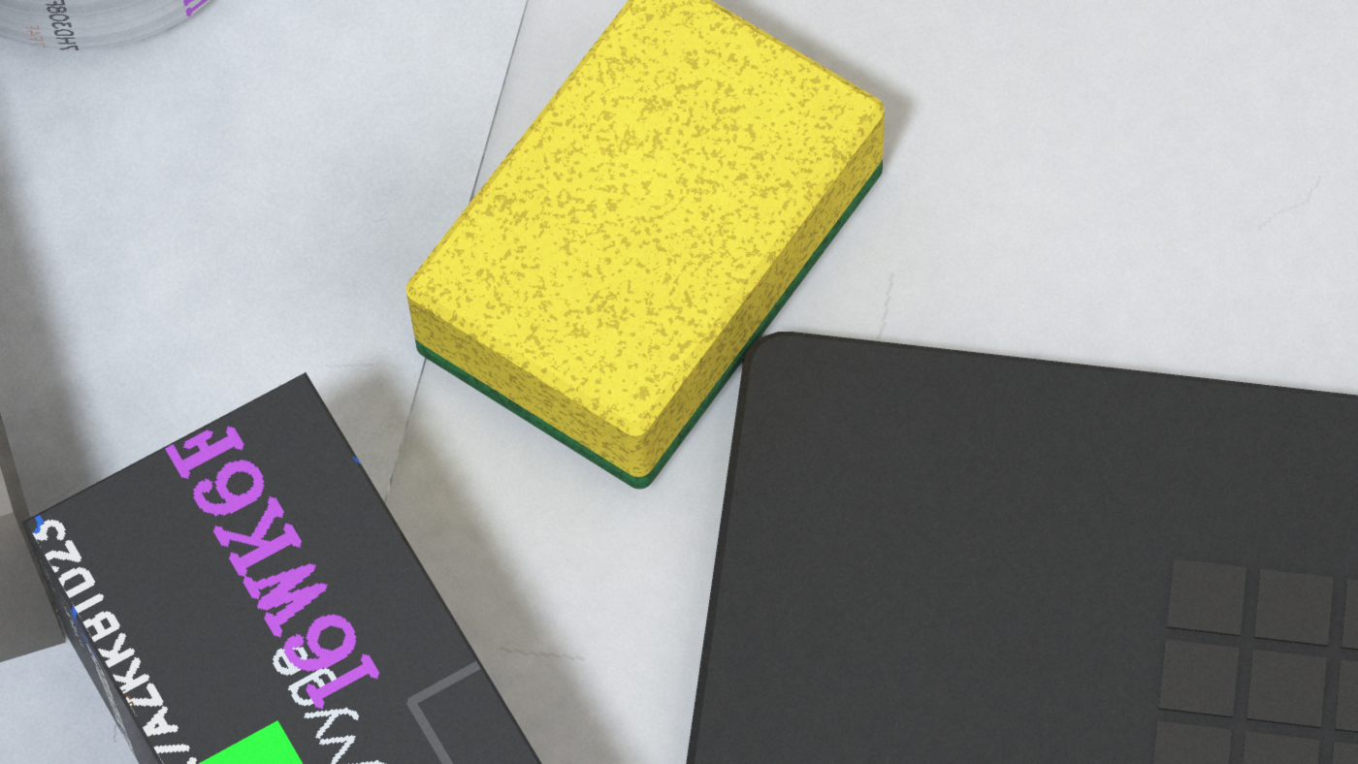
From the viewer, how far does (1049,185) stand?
1.068m

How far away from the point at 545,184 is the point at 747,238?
47mm

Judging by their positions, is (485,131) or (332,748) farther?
(485,131)

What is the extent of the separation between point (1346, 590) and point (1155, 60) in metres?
0.143

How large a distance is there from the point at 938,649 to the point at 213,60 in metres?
0.225

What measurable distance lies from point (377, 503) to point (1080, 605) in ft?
0.526

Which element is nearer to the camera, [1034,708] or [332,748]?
[332,748]

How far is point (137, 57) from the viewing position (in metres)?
1.084

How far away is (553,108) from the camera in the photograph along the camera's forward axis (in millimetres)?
1039

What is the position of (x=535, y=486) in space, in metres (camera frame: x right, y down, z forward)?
(-0.032, 0.023, 1.040)

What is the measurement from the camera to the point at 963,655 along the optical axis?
1.008 m

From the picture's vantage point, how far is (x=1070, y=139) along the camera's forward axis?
3.518 feet

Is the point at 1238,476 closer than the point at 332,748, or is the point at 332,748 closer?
the point at 332,748

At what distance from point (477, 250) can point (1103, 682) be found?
6.58 inches

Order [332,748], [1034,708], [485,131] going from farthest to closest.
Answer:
1. [485,131]
2. [1034,708]
3. [332,748]

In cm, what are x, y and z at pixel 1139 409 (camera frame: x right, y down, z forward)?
(10.2, 0.6, 103.1)

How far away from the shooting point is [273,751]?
3.082 ft

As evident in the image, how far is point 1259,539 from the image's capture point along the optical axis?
3.338 feet

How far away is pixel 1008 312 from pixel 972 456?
0.143 feet

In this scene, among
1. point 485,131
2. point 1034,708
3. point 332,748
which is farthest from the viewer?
point 485,131

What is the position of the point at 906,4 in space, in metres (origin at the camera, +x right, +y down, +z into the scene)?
(0.053, -0.089, 1.088)

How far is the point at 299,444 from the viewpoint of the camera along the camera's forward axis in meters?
0.967

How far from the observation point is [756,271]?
102.2 cm
